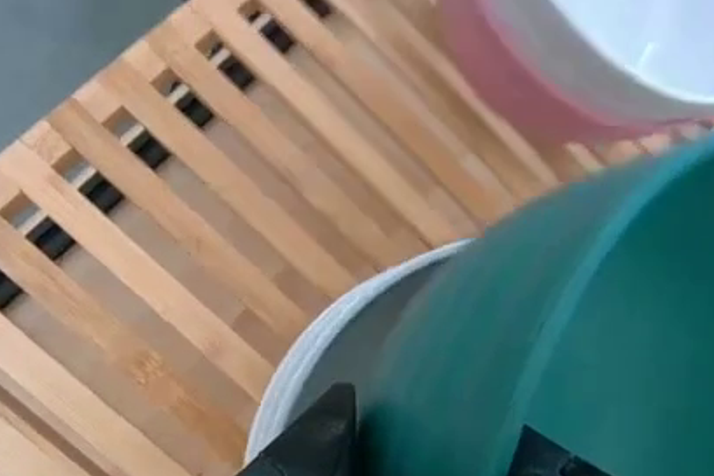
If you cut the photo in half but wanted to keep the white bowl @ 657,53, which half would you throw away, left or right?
left
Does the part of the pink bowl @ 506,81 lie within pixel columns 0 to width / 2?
no
